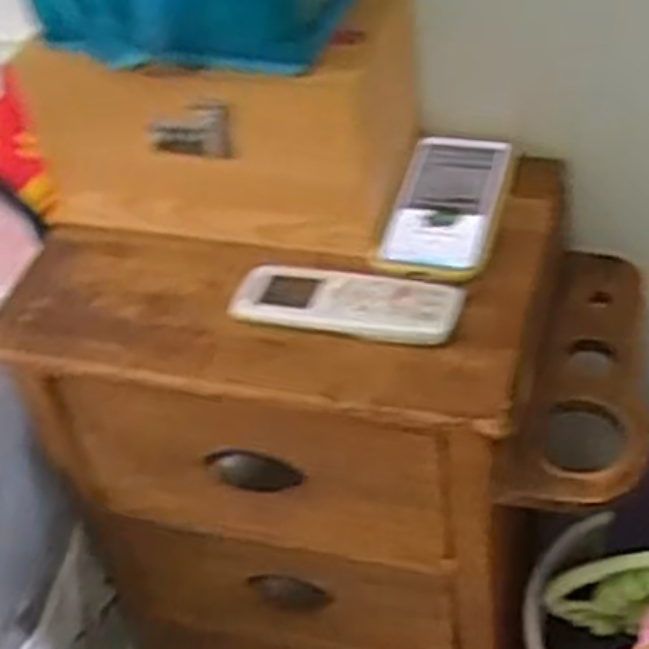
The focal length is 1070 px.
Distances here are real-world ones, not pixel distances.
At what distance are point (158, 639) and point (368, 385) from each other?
0.53 metres

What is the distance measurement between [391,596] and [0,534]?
325 millimetres

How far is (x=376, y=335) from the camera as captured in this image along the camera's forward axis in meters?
0.75

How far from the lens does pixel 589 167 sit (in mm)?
874

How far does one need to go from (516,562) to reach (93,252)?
548 millimetres

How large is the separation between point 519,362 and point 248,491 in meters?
0.25

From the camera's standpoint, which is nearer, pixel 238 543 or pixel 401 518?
pixel 401 518

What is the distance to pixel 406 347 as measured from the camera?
29.09 inches

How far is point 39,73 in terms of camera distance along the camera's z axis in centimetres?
76.7

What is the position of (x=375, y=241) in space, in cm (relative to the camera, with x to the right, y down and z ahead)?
(3.8, -6.2, 80.2)

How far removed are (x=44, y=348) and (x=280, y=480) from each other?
0.657 ft

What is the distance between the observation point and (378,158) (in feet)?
2.53

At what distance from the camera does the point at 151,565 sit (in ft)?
3.29

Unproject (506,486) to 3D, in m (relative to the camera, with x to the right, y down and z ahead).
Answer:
(0.130, 0.115, 0.755)

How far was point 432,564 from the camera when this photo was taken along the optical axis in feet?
2.82

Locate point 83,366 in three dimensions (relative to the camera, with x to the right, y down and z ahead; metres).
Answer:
(-0.172, 0.030, 0.785)

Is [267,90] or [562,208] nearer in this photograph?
[267,90]

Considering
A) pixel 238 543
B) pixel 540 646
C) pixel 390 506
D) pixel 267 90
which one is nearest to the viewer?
pixel 267 90

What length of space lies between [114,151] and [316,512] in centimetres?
31.8

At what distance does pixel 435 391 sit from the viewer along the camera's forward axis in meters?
0.72

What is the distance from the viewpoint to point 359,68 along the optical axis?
74.9 centimetres

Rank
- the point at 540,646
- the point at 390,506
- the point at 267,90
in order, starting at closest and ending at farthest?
the point at 267,90 → the point at 390,506 → the point at 540,646

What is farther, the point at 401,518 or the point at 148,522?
the point at 148,522
